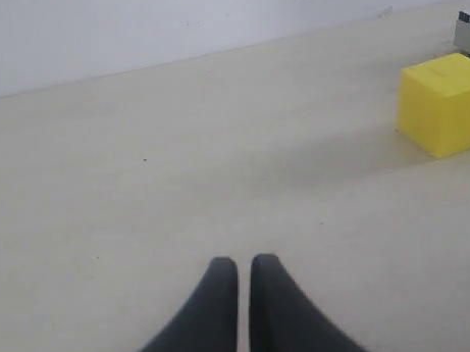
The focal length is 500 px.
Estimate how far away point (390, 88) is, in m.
0.538
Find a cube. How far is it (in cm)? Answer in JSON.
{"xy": [453, 97], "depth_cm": 39.7}
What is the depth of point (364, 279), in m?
0.333
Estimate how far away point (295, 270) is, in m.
0.346
